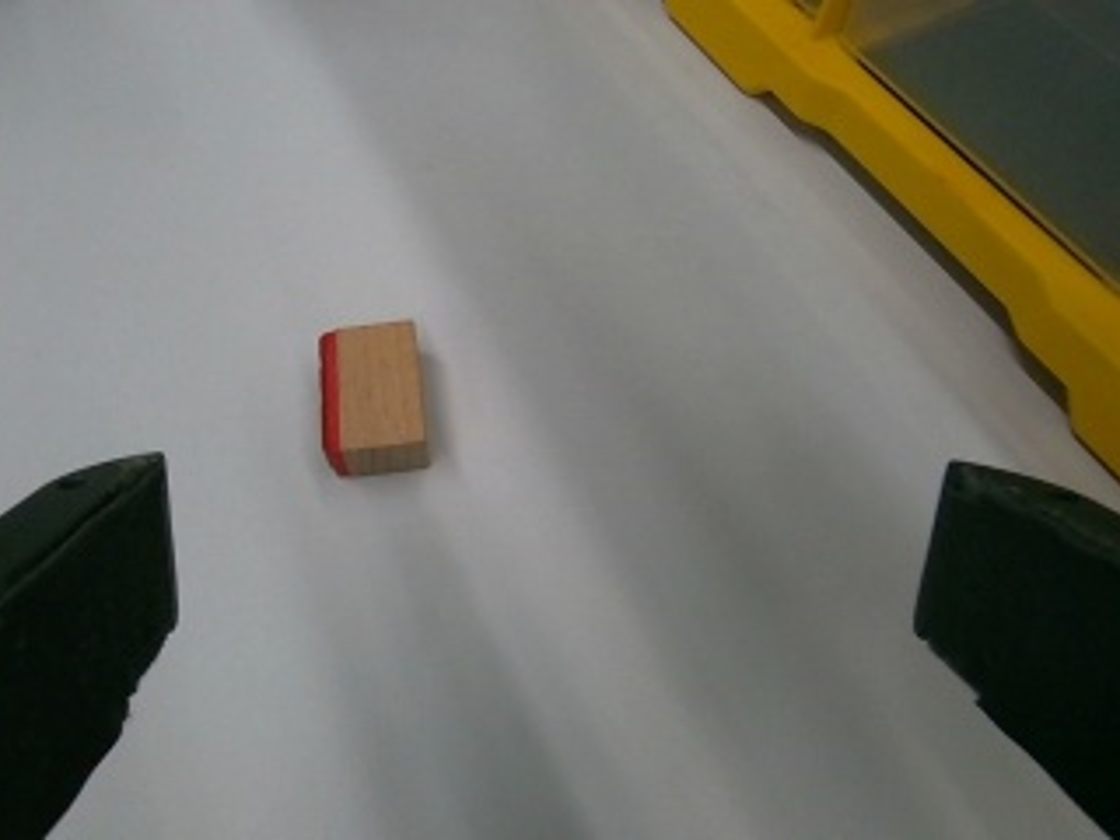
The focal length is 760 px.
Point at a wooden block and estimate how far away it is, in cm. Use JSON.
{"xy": [369, 355], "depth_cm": 19.1}
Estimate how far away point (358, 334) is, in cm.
19.4
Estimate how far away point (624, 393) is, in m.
0.20
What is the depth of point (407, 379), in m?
0.19
